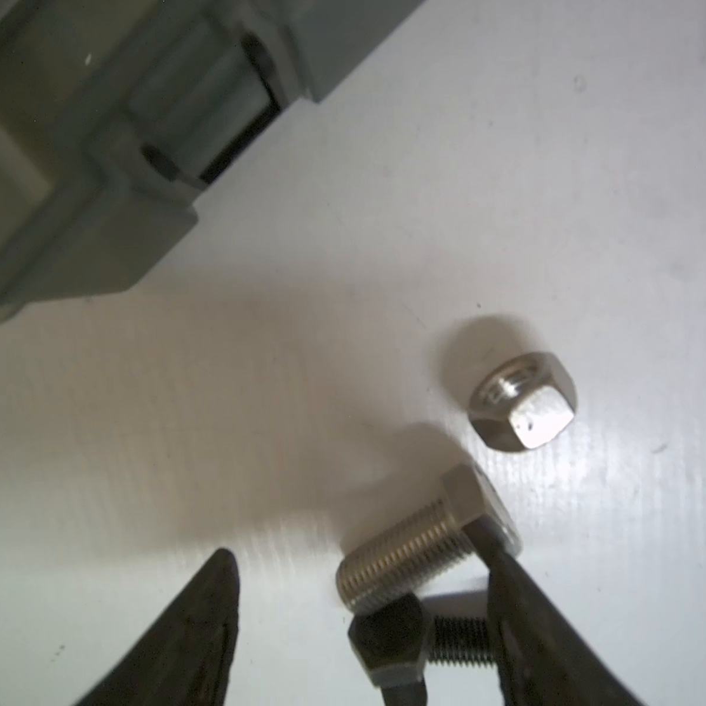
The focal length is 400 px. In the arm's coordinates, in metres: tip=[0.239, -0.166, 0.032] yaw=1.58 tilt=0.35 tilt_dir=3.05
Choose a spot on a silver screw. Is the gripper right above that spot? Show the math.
Silver screw: at (400, 551)
Going straight down, the gripper lands at: (360, 522)
Offset right in the image ≈ 0.011 m
Offset up in the image ≈ -0.004 m
Image right, in the arm's axes = (cos(yaw), sin(yaw)) = (cos(1.58), sin(1.58)) = (-0.009, 1.000)
Image up, in the arm's axes = (-sin(yaw), cos(yaw)) = (-1.000, -0.009)
Move = offset right × image right + offset up × image up = 0.011 × (-0.009, 1.000) + (-0.004) × (-1.000, -0.009) = (0.004, 0.011) m
New position = tip + move = (0.239, -0.166) + (0.004, 0.011) = (0.243, -0.155) m
Length of the move = √(0.004² + 0.011²) = 0.012 m
Lined up (within 0.02 m)? 0.012 < 0.02, so yes
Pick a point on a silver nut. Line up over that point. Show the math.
Silver nut: at (524, 398)
Going straight down, the gripper lands at: (360, 522)
Offset right in the image ≈ 0.035 m
Offset up in the image ≈ 0.042 m
Image right, in the arm's axes = (cos(yaw), sin(yaw)) = (cos(1.58), sin(1.58)) = (-0.009, 1.000)
Image up, in the arm's axes = (-sin(yaw), cos(yaw)) = (-1.000, -0.009)
Move = offset right × image right + offset up × image up = 0.035 × (-0.009, 1.000) + 0.042 × (-1.000, -0.009) = (-0.042, 0.035) m
New position = tip + move = (0.239, -0.166) + (-0.042, 0.035) = (0.197, -0.131) m
Length of the move = √((-0.042)² + 0.035²) = 0.055 m
Lined up already (within 0.02 m)? 0.055 ≥ 0.02, so no
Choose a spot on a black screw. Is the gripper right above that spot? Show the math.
Black screw: at (400, 642)
Going straight down, the gripper lands at: (360, 522)
Offset right in the image ≈ 0.011 m
Offset up in the image ≈ -0.024 m
Image right, in the arm's axes = (cos(yaw), sin(yaw)) = (cos(1.58), sin(1.58)) = (-0.009, 1.000)
Image up, in the arm's axes = (-sin(yaw), cos(yaw)) = (-1.000, -0.009)
Move = offset right × image right + offset up × image up = 0.011 × (-0.009, 1.000) + (-0.024) × (-1.000, -0.009) = (0.024, 0.011) m
New position = tip + move = (0.239, -0.166) + (0.024, 0.011) = (0.263, -0.155) m
Length of the move = √(0.024² + 0.011²) = 0.026 m
Lined up (within 0.02 m)? 0.026 ≥ 0.02, so no
